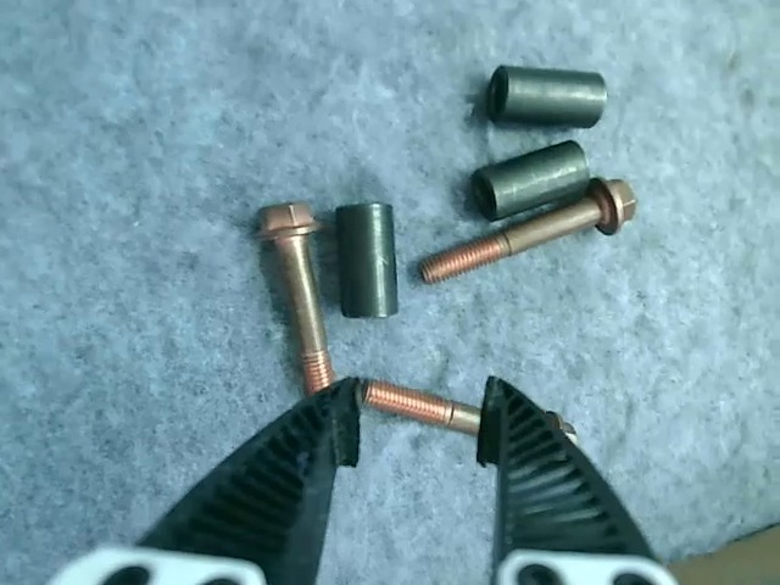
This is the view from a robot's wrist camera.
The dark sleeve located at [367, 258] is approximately 17 millimetres in width.
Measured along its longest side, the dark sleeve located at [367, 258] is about 34 millimetres.
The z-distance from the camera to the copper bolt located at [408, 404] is 180 millimetres.
